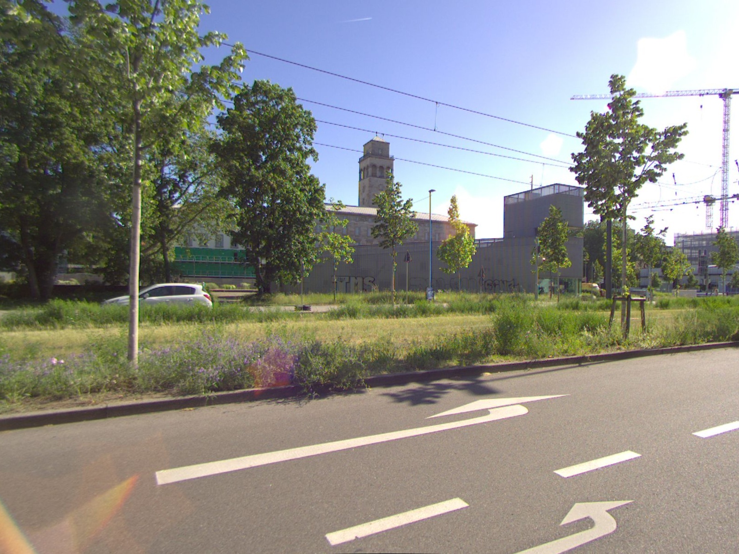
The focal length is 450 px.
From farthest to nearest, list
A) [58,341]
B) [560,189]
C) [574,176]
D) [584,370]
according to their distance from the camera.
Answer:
[560,189], [574,176], [58,341], [584,370]

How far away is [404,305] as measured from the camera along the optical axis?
17.7m

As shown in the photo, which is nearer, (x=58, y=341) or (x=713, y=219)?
(x=58, y=341)

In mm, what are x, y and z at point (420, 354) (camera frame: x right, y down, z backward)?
(808, 1152, -7010)

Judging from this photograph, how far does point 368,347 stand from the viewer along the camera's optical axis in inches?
307

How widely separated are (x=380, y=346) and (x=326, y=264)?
33.6 m

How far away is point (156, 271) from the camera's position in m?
34.1

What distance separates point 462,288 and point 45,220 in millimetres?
29901

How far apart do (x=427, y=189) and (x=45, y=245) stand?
25916mm

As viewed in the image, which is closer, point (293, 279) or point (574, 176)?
point (574, 176)

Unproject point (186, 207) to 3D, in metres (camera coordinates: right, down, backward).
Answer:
(-16.55, -6.02, -42.12)

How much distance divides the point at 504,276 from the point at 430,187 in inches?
742

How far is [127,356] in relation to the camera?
18.7 feet

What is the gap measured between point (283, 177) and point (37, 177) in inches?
551

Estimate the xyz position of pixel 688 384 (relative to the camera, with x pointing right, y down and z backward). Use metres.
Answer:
(4.52, 1.47, -6.24)

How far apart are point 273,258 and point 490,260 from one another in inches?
1023

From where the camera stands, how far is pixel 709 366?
7.48 meters

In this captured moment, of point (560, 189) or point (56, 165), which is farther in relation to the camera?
point (560, 189)

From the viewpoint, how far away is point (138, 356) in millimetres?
5719

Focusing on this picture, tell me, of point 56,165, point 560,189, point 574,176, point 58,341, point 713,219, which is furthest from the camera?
point 560,189

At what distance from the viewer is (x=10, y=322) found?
1172cm

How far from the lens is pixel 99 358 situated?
6886mm

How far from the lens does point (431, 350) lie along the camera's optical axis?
25.9 ft
